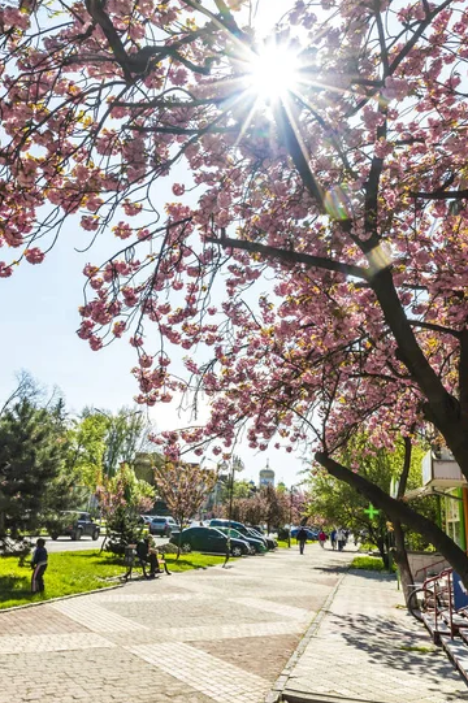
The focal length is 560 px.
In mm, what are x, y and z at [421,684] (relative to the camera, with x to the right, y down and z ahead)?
(2491, 4413, 7396)

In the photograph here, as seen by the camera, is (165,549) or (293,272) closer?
(293,272)

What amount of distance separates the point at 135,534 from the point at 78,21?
72.3ft

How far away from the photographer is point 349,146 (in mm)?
6099

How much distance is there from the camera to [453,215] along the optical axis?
26.7ft

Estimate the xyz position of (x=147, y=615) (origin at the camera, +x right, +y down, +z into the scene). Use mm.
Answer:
(-1801, 5500, 11624)

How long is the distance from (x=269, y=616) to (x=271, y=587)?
5.51 metres

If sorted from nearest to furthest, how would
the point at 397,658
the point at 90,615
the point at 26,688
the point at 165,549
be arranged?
the point at 26,688
the point at 397,658
the point at 90,615
the point at 165,549

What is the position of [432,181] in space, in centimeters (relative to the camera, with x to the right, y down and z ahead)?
(241, -207, 677)

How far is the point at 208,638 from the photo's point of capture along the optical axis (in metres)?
9.62

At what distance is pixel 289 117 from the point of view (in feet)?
15.4

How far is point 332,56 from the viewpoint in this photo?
18.3 feet

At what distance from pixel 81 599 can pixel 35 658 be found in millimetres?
5656

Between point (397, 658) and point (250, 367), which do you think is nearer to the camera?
point (397, 658)

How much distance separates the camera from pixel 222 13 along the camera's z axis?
15.1 ft

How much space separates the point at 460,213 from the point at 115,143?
4930 millimetres

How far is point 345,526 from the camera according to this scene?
98.4ft

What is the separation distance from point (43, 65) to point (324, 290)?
4.20 m

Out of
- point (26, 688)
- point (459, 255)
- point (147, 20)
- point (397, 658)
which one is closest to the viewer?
point (147, 20)

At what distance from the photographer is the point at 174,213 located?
684 centimetres

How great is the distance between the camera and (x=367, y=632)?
11092 mm

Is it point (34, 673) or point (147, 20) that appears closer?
point (147, 20)

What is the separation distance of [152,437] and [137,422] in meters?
44.1
